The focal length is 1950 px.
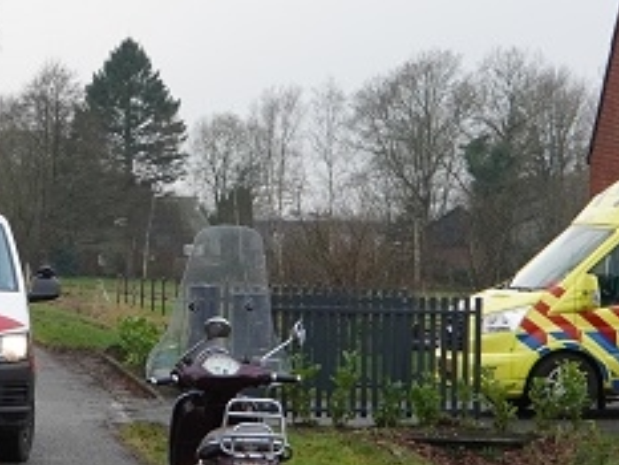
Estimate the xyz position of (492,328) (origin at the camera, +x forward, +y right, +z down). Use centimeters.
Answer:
(1996, 186, 97)

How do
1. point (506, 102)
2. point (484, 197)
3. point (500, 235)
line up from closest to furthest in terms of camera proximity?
1. point (500, 235)
2. point (484, 197)
3. point (506, 102)

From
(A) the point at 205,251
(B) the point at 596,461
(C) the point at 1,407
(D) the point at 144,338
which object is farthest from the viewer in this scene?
(D) the point at 144,338

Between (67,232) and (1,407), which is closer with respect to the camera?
(1,407)

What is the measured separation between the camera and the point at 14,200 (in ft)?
236

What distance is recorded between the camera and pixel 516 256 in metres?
52.5

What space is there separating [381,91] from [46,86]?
531 inches

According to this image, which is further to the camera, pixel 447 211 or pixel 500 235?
pixel 447 211

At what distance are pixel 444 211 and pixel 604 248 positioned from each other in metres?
48.8

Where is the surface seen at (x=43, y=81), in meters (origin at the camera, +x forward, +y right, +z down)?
(78.09, -10.66, -6.08)

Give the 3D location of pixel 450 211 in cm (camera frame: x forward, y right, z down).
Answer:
(6768, 484, -73)

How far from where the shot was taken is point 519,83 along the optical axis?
2924 inches

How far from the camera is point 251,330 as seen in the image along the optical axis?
19505 mm

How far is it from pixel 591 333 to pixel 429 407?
241 centimetres

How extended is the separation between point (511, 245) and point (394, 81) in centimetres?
2343

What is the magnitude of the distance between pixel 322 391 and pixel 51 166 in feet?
183

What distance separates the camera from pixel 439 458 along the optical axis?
17525mm

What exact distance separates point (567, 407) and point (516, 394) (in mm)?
1836

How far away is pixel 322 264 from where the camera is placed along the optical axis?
115 ft

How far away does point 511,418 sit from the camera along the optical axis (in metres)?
18.5

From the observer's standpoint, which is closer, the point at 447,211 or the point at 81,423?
the point at 81,423

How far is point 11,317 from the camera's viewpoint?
14.9 m

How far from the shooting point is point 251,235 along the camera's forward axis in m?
22.5
